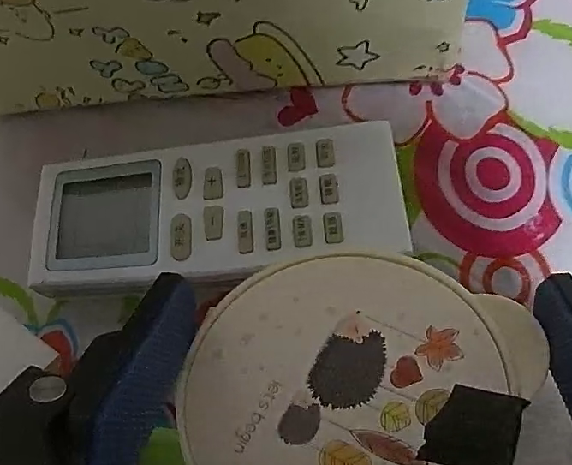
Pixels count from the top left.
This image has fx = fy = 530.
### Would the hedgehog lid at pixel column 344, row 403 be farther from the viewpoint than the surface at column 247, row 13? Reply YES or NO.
NO

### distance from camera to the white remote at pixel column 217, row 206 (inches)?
6.1 inches

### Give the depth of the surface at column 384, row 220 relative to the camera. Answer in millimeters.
147 millimeters

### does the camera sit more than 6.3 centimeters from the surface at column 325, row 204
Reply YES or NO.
YES

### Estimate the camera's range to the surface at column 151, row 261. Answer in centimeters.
15.4 centimeters

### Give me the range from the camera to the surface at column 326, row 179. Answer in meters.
0.153 meters

